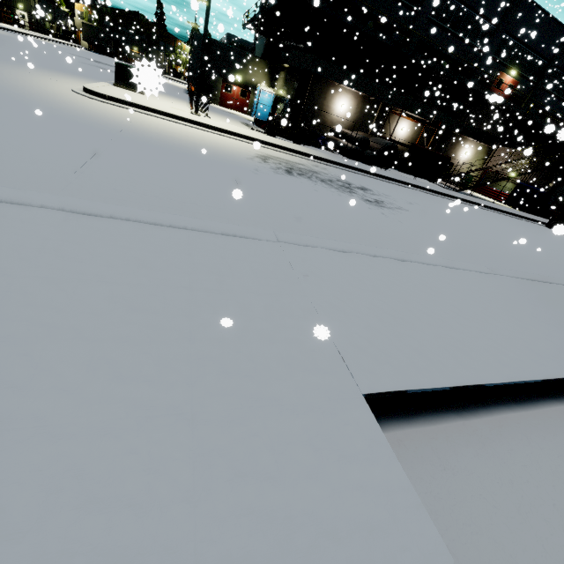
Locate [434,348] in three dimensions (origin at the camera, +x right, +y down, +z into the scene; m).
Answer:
(1.59, 0.70, 2.96)

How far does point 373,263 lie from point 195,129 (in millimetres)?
11314

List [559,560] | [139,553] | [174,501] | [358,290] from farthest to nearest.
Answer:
[358,290], [559,560], [174,501], [139,553]

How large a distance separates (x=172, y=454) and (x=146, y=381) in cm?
48

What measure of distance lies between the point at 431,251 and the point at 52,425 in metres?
4.89

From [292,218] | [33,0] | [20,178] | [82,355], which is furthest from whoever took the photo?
[33,0]

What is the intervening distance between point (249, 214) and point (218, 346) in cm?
378

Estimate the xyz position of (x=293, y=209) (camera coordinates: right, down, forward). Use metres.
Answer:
(0.26, -1.70, 6.61)

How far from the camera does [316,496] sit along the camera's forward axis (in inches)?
58.2

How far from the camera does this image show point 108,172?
518cm

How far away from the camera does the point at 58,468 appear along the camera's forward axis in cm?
127

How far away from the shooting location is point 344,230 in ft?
21.0

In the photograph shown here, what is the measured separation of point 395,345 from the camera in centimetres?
281

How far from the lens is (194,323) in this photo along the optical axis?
2252 mm

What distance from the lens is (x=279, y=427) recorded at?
1.73 meters

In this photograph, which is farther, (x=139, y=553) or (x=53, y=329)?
(x=53, y=329)

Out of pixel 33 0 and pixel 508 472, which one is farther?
pixel 33 0

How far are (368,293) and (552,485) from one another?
239 centimetres

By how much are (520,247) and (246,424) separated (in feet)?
46.0

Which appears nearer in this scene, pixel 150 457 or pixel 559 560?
pixel 150 457

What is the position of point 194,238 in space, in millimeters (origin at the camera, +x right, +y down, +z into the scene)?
(-1072, -534, 3449)

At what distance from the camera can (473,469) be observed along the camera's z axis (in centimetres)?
244

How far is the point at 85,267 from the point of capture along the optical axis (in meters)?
2.45
